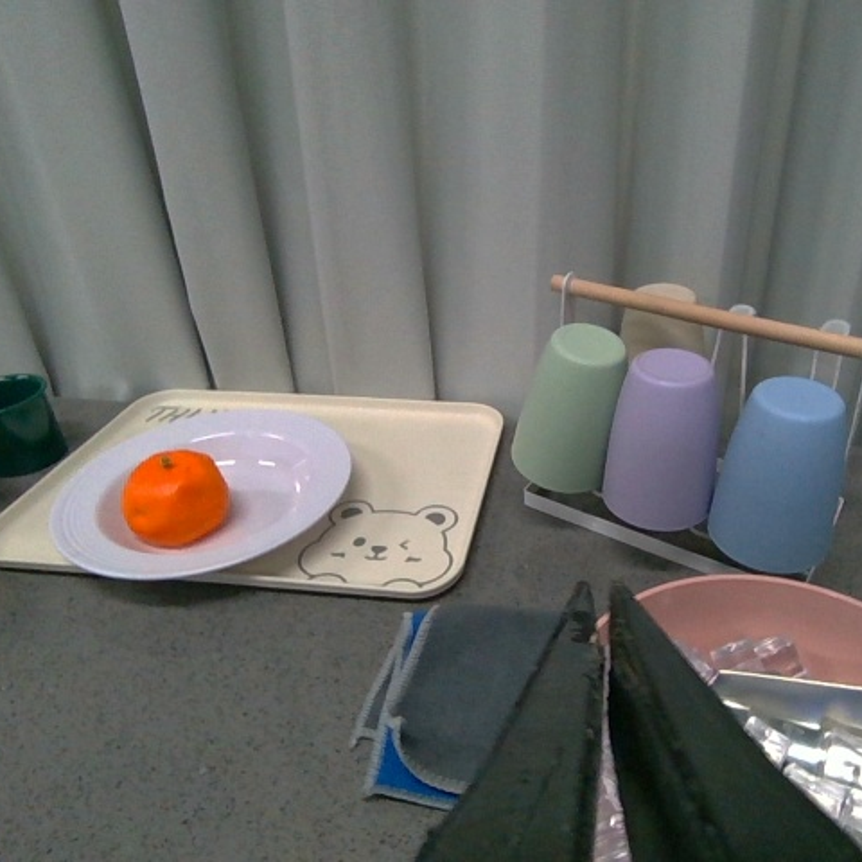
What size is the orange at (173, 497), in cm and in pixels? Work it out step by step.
Real size ≈ 7.0 cm
Edge pixels: (153, 455), (194, 538)
Size in the image = √((194 − 153)² + (538 − 455)²) = 93 px
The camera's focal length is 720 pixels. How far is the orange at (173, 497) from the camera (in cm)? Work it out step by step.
Depth = focal length × real size / size in the image = 720 × 7.0 / 93 = 54.2 cm
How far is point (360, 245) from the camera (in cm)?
62.1
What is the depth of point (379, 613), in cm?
49.1
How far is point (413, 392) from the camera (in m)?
0.724
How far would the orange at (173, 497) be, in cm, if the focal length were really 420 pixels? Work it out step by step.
Depth = focal length × real size / size in the image = 420 × 7.0 / 93 = 31.6 cm
